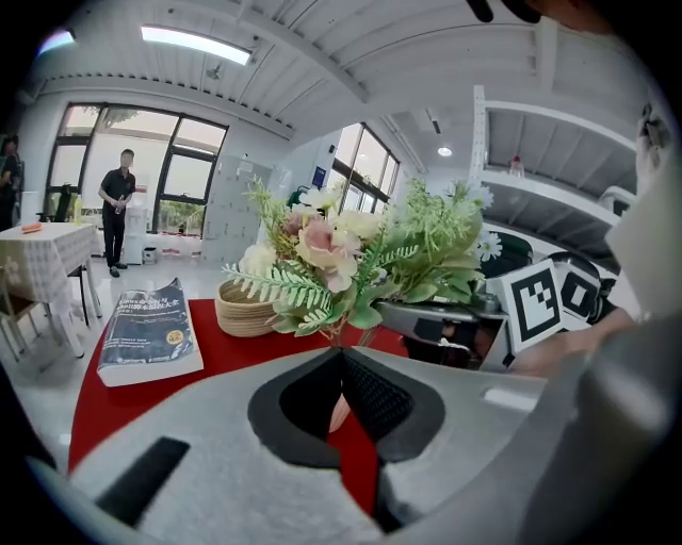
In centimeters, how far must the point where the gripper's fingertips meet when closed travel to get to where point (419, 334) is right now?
6.4

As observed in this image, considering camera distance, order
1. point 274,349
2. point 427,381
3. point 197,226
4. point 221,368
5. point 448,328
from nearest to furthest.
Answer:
point 427,381 → point 448,328 → point 221,368 → point 274,349 → point 197,226

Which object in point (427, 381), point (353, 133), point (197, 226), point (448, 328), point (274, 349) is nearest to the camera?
point (427, 381)

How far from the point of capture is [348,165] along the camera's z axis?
4.114 metres

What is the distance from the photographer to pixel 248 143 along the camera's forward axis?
2236 millimetres

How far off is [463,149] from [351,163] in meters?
3.491

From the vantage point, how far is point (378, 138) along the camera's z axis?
4441 mm

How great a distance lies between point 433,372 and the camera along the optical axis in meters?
0.067

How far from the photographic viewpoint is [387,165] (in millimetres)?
5166

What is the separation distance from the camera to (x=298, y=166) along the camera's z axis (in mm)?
3077

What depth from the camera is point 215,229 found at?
2167 mm

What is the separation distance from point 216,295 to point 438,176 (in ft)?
22.973

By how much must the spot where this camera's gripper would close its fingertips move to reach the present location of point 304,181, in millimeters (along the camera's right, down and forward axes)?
(-843, -2032, 3176)

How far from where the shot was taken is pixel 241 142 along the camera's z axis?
7.035 feet

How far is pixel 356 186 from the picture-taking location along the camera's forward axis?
15.132 ft

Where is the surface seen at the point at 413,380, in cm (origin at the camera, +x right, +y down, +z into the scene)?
(3.4, 5.2, 6.3)

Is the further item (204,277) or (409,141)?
(409,141)

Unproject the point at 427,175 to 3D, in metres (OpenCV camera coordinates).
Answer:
(3.347, -3.689, 5.288)

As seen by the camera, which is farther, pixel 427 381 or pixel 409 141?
pixel 409 141

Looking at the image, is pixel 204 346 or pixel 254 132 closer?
pixel 204 346

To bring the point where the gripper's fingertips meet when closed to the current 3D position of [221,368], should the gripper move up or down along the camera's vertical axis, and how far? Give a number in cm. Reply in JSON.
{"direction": "down", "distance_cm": 12.6}

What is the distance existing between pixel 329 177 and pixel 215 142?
2728mm

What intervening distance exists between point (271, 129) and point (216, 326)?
11.971 feet

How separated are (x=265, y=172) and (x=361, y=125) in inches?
139.99

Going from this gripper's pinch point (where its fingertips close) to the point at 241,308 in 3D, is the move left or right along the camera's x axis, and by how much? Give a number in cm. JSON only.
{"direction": "left", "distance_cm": 20.8}

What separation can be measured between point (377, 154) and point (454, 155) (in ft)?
8.390

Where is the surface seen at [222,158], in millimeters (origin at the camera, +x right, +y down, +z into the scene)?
(-1840, -1726, 1839)
